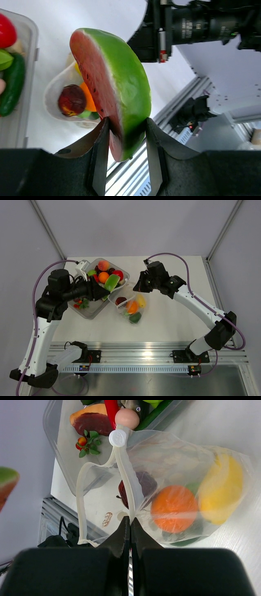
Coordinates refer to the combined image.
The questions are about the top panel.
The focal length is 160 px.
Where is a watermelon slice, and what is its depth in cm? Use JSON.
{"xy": [122, 81], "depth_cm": 11.6}
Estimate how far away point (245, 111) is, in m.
0.811
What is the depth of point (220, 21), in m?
0.235
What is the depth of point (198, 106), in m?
0.591
